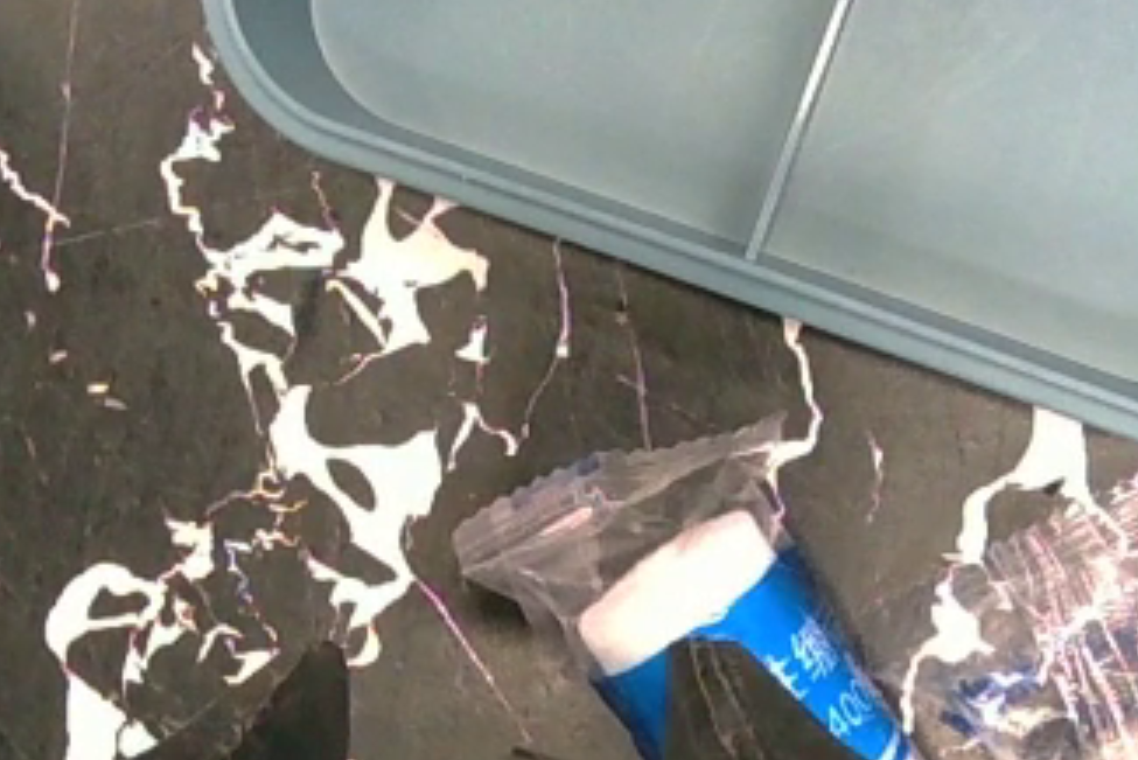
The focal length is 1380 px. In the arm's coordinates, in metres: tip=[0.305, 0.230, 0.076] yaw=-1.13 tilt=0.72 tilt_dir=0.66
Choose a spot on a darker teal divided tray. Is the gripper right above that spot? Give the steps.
Darker teal divided tray: pixel (1069, 29)
Going straight down, the gripper lands at: (562, 581)
Error right in the picture ≈ 0.065 m
Error up in the picture ≈ 0.074 m
Picture right, in the arm's axes = (cos(yaw), sin(yaw)) = (cos(-1.13), sin(-1.13)) = (0.427, -0.904)
Picture up, in the arm's axes = (-sin(yaw), cos(yaw)) = (0.904, 0.427)
Move = error right × picture right + error up × picture up = 0.065 × (0.427, -0.904) + 0.074 × (0.904, 0.427) = (0.095, -0.027) m
Target = tip + move = (0.305, 0.230) + (0.095, -0.027) = (0.400, 0.203) m
Distance to move = √(0.095² + (-0.027)²) = 0.099 m
Lined up (within 0.02 m)? 0.099 ≥ 0.02, so no
